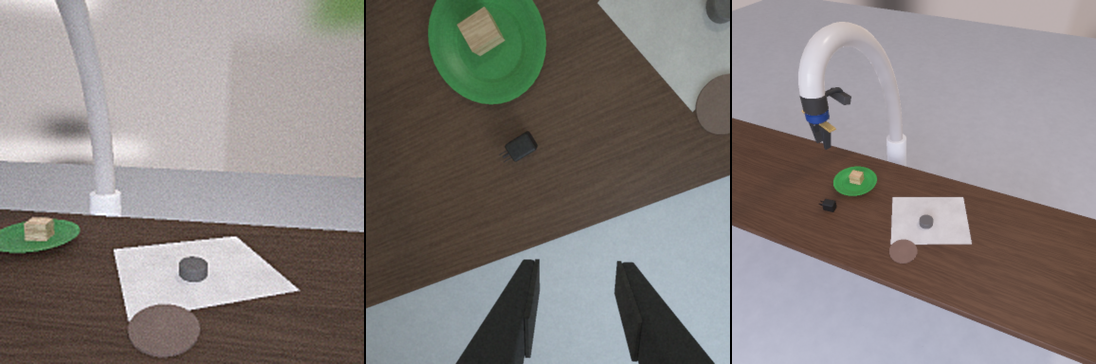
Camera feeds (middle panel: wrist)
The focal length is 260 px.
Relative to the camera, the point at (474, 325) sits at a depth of 56.2 in.
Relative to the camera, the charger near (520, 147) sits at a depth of 15.6 in.
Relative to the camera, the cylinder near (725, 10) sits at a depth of 13.4 in.
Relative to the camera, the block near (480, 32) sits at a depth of 13.8 in.
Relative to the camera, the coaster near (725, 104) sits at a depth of 15.3 in.
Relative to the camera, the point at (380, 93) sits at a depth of 16.5 in.
